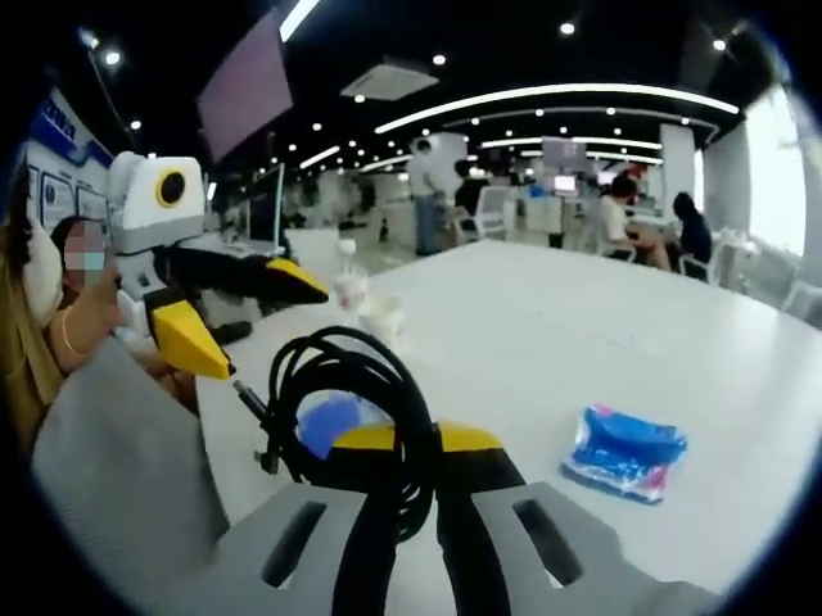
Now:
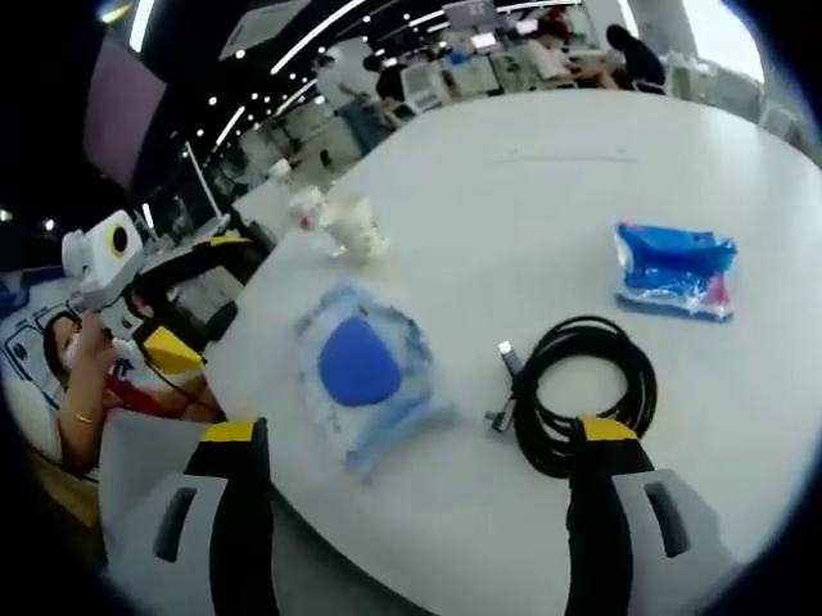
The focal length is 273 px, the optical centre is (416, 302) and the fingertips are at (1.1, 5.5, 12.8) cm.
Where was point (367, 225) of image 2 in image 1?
[394, 331]
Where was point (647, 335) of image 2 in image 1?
[575, 501]
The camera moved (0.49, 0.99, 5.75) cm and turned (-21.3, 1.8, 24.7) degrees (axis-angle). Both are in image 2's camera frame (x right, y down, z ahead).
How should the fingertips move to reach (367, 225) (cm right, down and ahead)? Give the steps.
Match in image 1: (394, 331)
Lens distortion: too large to triangulate
Depth ≈ 33.5 cm
Right of the camera ≈ -6.2 cm
Down from the camera ≈ -9.9 cm
From the fingertips = (right, down, depth) − fingertips = (-6.2, -9.9, 33.5) − (1.1, 5.5, 12.8) = (-7.3, -15.4, 20.7) cm
Between the fingers? no
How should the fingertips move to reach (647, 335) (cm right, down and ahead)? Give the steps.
Match in image 1: (575, 501)
Lens distortion: too large to triangulate
Depth ≈ 15.5 cm
Right of the camera ≈ 18.1 cm
Down from the camera ≈ 2.6 cm
From the fingertips = (right, down, depth) − fingertips = (18.1, 2.6, 15.5) − (1.1, 5.5, 12.8) = (17.0, -2.9, 2.7) cm
Between the fingers? no
